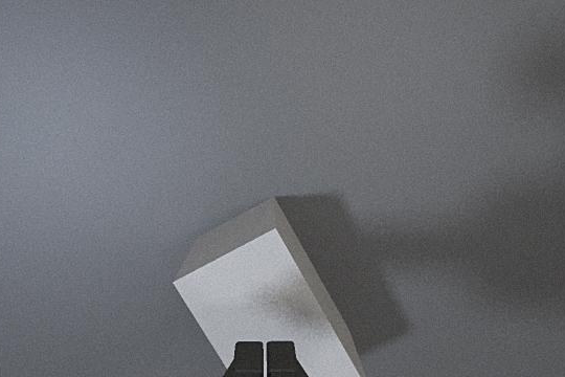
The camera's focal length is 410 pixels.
How far is the block from where the fingertips are, in m?
0.037 m.

After going 0.07 m forward, am I still short of the surface at (322, 283)? Reply YES or NO.
YES.

Is the arm lined up on the surface at (322, 283), give or take 0.02 m? Reply YES or NO.
NO.

Tell me whether the surface at (278, 306) or the surface at (139, 136) is closer to the end effector's fingertips.
The surface at (278, 306).

